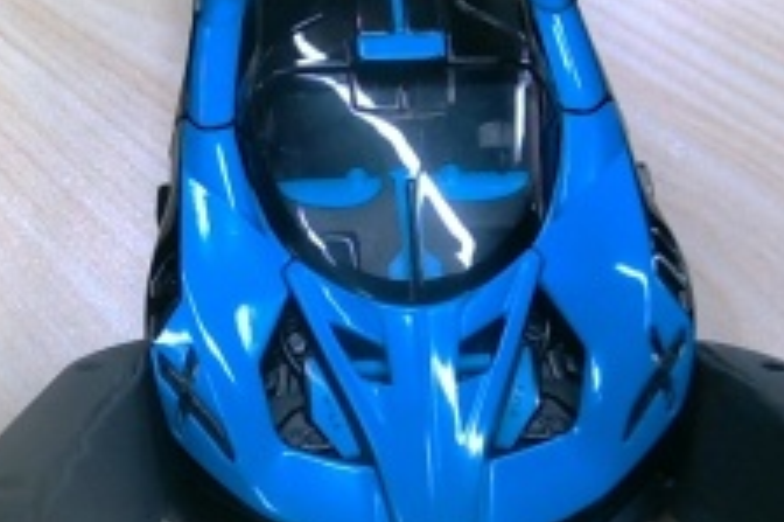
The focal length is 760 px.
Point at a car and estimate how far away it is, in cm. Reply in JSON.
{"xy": [421, 303], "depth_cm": 8.3}
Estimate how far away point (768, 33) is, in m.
0.15
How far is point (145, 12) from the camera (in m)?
0.16
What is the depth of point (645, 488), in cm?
8.7
